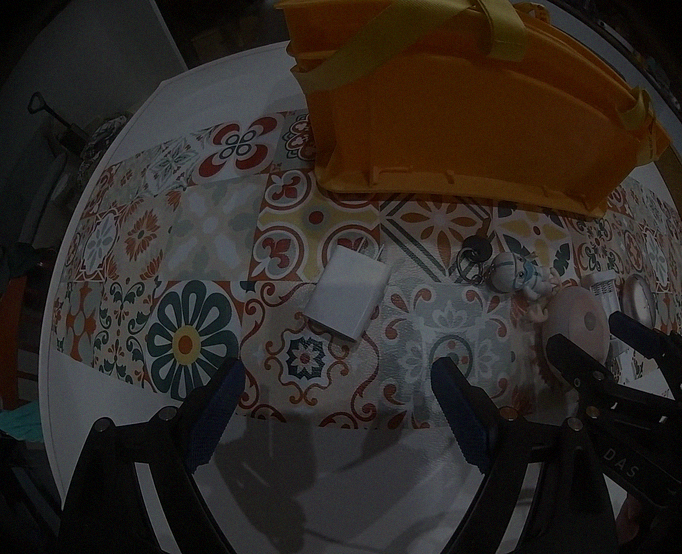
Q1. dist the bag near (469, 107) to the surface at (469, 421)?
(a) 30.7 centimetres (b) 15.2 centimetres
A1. (b) 15.2 centimetres

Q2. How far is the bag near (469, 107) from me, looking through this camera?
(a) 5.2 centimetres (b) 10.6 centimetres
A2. (b) 10.6 centimetres

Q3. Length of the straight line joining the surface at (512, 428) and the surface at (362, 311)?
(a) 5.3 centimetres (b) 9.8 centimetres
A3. (b) 9.8 centimetres

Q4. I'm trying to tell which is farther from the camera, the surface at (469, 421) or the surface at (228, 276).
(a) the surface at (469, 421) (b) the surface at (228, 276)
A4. (b) the surface at (228, 276)

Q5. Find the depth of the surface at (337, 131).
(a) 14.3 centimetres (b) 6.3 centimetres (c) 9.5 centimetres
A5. (a) 14.3 centimetres

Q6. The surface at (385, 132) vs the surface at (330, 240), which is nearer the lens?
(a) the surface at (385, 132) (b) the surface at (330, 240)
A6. (a) the surface at (385, 132)

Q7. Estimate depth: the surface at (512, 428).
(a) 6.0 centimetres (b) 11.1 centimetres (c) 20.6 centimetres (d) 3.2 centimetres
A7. (a) 6.0 centimetres

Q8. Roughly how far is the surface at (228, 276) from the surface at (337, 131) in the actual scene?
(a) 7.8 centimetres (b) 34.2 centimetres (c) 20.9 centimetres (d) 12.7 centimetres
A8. (d) 12.7 centimetres

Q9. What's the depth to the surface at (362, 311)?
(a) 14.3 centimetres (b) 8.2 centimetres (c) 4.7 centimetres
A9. (a) 14.3 centimetres

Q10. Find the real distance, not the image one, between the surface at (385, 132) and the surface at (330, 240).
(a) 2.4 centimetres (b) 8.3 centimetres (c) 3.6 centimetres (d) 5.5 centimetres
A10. (b) 8.3 centimetres

